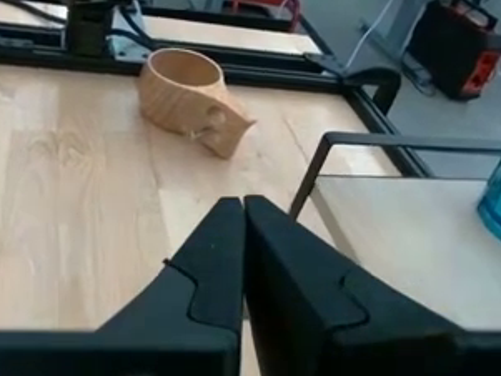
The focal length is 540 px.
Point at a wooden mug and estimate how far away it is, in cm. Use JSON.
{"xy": [190, 105], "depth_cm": 56.9}
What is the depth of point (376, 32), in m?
3.354
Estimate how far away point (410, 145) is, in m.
0.343
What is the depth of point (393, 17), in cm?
334.9
